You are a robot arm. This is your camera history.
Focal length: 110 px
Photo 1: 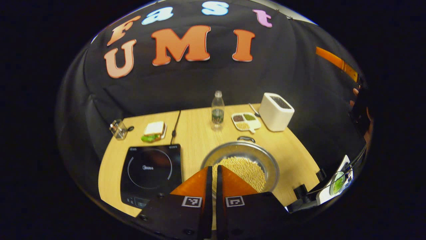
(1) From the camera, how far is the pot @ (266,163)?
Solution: That's 12.3 inches.
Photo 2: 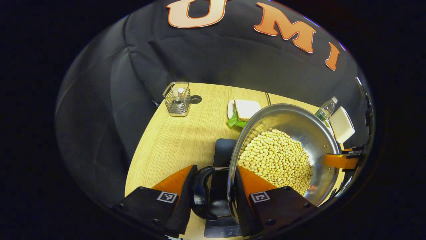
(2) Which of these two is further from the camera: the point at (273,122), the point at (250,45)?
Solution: The point at (250,45) is the farther one.
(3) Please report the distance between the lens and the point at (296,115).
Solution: The point at (296,115) sits about 6.8 inches away.
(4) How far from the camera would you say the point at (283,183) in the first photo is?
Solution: That's 10.2 inches.
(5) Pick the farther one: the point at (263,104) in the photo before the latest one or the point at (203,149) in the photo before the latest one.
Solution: The point at (263,104) in the photo before the latest one is the farther one.
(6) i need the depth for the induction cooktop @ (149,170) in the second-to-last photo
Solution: Roughly 11.1 inches.
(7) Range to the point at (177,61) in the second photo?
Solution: Around 16.4 inches.
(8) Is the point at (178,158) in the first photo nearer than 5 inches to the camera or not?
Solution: No.
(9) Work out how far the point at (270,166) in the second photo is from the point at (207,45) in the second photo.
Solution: They're about 19.6 inches apart.
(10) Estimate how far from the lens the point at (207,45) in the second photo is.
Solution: Approximately 13.1 inches.
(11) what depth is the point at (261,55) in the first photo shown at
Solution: That's 18.9 inches.
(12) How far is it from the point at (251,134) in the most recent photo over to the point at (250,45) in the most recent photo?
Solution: It's about 15.9 inches.
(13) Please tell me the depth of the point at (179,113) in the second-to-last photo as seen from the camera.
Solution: It's roughly 24.8 inches from the lens.
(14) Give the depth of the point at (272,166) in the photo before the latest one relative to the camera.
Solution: About 11.3 inches.
